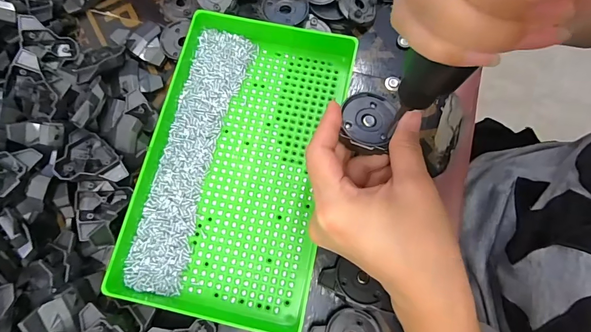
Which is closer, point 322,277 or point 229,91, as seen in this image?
point 322,277

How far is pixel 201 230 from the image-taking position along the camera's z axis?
29.5 centimetres

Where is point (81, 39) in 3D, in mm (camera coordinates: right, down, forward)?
(-214, -126, 351)

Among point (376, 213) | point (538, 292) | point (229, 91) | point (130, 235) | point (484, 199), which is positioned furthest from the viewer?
point (484, 199)

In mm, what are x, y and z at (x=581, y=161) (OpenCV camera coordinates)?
(201, -4, 251)

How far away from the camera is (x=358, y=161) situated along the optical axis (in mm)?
256

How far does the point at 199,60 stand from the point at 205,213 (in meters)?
0.14

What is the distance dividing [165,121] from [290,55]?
128mm

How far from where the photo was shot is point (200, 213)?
0.977 ft

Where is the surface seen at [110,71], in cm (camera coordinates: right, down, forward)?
(-16.6, -8.6, 31.7)

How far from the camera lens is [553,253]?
0.24 metres

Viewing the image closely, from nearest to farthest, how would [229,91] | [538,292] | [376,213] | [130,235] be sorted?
[376,213], [538,292], [130,235], [229,91]

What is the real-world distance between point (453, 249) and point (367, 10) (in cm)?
24.3

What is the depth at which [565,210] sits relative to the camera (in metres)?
0.24

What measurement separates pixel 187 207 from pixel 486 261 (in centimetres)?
27.2

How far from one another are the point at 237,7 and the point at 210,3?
26mm

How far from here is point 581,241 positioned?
22.5 centimetres

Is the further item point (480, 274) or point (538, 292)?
point (480, 274)

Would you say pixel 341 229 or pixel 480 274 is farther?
pixel 480 274

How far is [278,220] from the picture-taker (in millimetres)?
296

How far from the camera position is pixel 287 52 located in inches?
13.02

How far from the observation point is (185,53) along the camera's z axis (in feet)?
1.05

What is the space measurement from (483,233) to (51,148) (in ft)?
1.28
